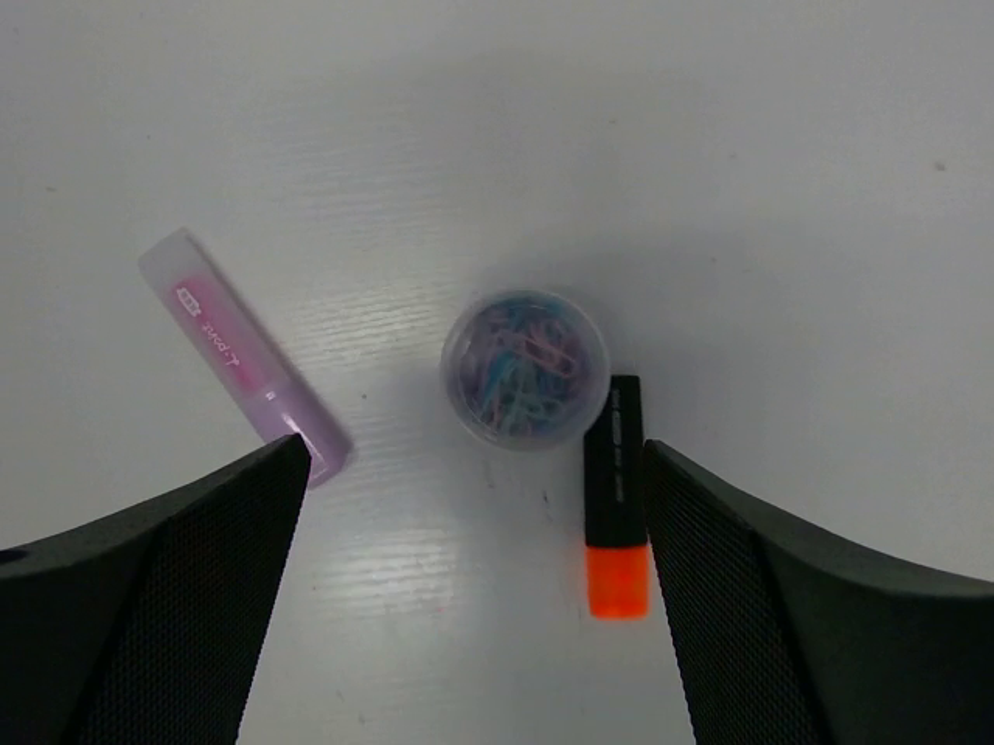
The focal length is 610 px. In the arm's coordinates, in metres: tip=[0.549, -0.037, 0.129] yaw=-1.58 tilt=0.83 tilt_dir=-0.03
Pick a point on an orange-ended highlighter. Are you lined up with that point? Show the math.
Orange-ended highlighter: pixel (612, 443)
Spot straight below the gripper: (475, 417)
Error right in the picture ~ 0.056 m
Error up in the picture ~ -0.014 m
Picture right, in the arm's axes = (cos(yaw), sin(yaw)) = (cos(-1.58), sin(-1.58)) = (-0.009, -1.000)
Picture up, in the arm's axes = (-sin(yaw), cos(yaw)) = (1.000, -0.009)
Move = error right * picture right + error up * picture up = 0.056 * (-0.009, -1.000) + (-0.014) * (1.000, -0.009) = (-0.015, -0.056) m
New position = tip + move = (0.549, -0.037) + (-0.015, -0.056) = (0.534, -0.093) m
Length of the move = sqrt((-0.015)**2 + (-0.056)**2) = 0.058 m
Lined up (within 0.02 m)? 0.058 >= 0.02, so no
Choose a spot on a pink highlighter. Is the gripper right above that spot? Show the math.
Pink highlighter: pixel (277, 402)
Spot straight below the gripper: (475, 417)
Error right in the picture ~ -0.082 m
Error up in the picture ~ 0.001 m
Picture right, in the arm's axes = (cos(yaw), sin(yaw)) = (cos(-1.58), sin(-1.58)) = (-0.009, -1.000)
Picture up, in the arm's axes = (-sin(yaw), cos(yaw)) = (1.000, -0.009)
Move = error right * picture right + error up * picture up = -0.082 * (-0.009, -1.000) + 0.001 * (1.000, -0.009) = (0.002, 0.082) m
New position = tip + move = (0.549, -0.037) + (0.002, 0.082) = (0.551, 0.045) m
Length of the move = sqrt(0.002**2 + 0.082**2) = 0.082 m
Lined up (within 0.02 m)? 0.082 >= 0.02, so no
